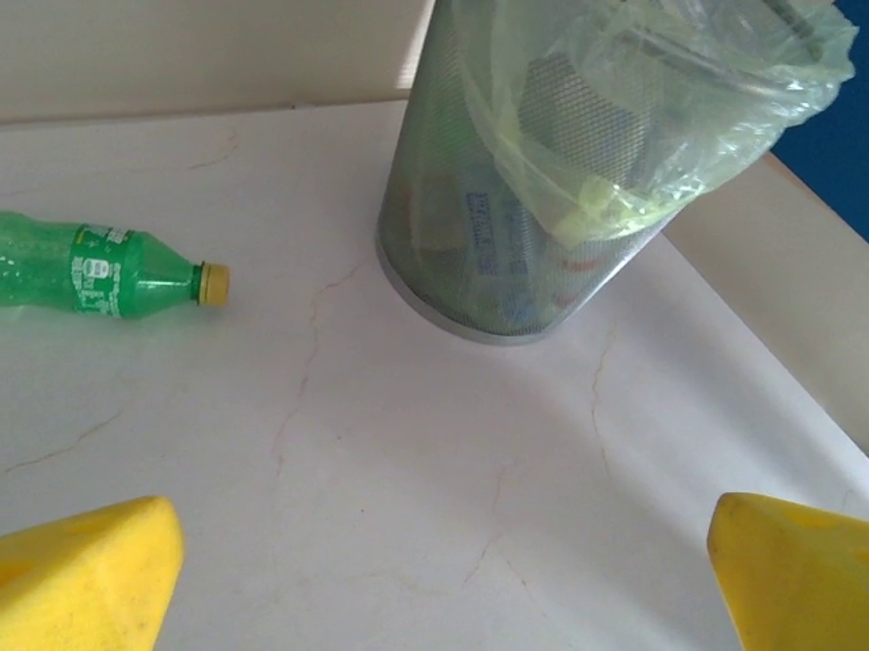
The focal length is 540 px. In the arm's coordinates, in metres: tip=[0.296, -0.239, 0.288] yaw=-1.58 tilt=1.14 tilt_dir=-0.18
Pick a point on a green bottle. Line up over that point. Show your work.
Green bottle: pixel (74, 267)
Going straight down, the gripper lands: below the image
Error right in the image ≈ -0.167 m
Error up in the image ≈ 0.203 m
Image right, in the arm's axes = (cos(yaw), sin(yaw)) = (cos(-1.58), sin(-1.58)) = (-0.009, -1.000)
Image up, in the arm's axes = (-sin(yaw), cos(yaw)) = (1.000, -0.009)
Move = error right × image right + error up × image up = -0.167 × (-0.009, -1.000) + 0.203 × (1.000, -0.009) = (0.205, 0.165) m
Target = tip + move = (0.296, -0.239) + (0.205, 0.165) = (0.501, -0.074) m
Distance to move = √(0.205² + 0.165²) = 0.263 m
Already lined up (within 0.02 m)? 0.263 ≥ 0.02, so no
